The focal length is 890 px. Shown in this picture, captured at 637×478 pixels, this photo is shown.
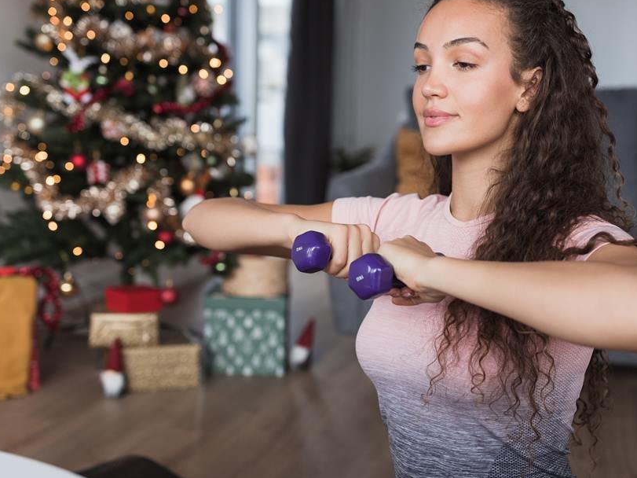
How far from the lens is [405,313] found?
3.85 feet

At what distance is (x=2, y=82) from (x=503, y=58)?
2715 mm

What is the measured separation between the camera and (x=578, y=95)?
3.80 ft

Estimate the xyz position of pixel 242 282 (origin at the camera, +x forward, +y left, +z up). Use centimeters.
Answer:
(306, 26, -15)

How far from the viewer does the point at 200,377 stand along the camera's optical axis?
9.60 ft

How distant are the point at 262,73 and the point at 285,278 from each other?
115 inches

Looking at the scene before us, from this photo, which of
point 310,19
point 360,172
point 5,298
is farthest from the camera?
point 310,19

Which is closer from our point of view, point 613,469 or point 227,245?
point 227,245

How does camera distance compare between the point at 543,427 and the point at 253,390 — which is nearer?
the point at 543,427

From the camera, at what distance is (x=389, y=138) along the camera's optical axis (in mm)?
6569

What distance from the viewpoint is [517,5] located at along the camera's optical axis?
1120 mm

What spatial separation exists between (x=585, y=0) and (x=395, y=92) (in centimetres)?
145

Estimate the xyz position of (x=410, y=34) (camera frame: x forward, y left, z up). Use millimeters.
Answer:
(6466, -671, 1494)

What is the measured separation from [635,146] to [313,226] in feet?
9.21

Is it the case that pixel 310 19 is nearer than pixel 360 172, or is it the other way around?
pixel 360 172

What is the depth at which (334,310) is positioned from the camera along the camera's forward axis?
127 inches

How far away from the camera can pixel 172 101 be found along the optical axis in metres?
3.16

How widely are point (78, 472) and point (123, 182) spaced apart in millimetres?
1247

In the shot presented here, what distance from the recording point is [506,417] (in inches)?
43.5

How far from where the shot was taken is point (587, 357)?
113 centimetres

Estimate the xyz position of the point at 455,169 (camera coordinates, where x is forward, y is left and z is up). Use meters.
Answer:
(1.20, -0.18, 0.09)

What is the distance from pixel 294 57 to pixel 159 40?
2.54m

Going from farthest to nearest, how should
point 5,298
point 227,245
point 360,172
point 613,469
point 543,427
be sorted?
point 360,172 → point 5,298 → point 613,469 → point 227,245 → point 543,427
